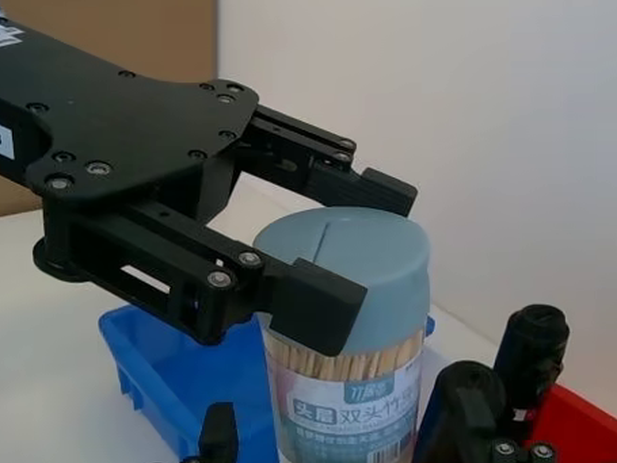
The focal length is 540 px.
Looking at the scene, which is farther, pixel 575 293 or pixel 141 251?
pixel 575 293

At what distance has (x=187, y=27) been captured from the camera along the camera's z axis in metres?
0.78

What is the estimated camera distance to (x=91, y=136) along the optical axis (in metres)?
0.14

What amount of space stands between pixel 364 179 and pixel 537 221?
37.9 centimetres

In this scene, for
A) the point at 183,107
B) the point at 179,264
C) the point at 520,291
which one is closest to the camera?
the point at 179,264

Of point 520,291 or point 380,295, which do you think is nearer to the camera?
point 380,295

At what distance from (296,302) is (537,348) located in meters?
0.26

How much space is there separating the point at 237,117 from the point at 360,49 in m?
0.48

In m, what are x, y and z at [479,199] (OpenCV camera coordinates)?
(0.174, -0.032, 0.536)

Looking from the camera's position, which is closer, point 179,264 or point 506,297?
point 179,264

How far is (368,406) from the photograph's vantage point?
0.14 meters

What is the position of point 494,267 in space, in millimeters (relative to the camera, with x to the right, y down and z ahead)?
(192, 37, 542)

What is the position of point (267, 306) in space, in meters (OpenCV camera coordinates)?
(-0.009, 0.017, 0.124)

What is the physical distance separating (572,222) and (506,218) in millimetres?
66

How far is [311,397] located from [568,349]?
1.446 ft

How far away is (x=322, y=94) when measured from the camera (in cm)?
67.7

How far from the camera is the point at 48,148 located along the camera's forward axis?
0.14 metres

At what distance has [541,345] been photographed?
0.33 metres

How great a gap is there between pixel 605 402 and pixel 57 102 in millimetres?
522

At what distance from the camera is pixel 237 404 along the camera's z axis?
0.47 m

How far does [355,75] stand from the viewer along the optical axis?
2.052ft

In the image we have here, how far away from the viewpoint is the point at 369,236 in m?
0.15

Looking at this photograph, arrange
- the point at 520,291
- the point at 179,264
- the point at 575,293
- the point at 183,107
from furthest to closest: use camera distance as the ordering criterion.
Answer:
the point at 520,291, the point at 575,293, the point at 183,107, the point at 179,264
